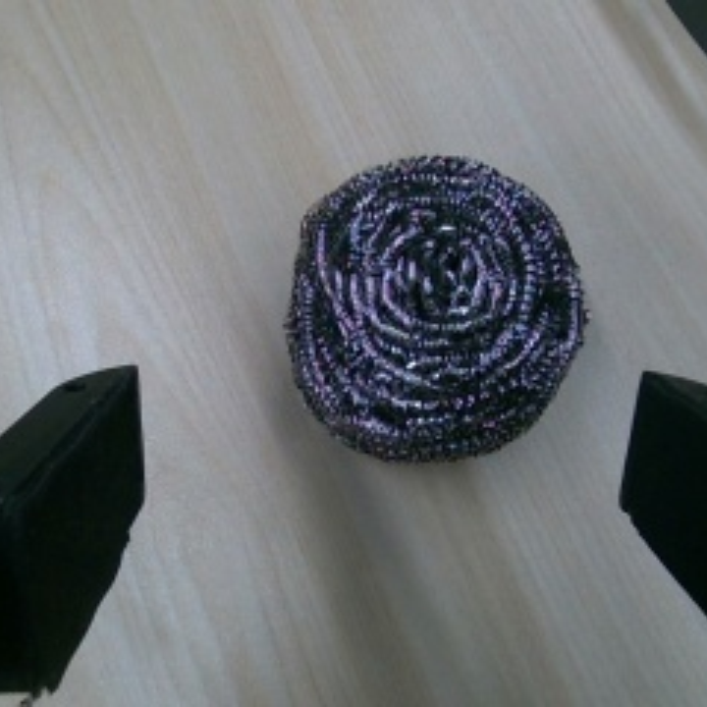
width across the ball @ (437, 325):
5 cm
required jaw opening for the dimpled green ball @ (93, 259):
dimpled green ball not found
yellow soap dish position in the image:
not in view
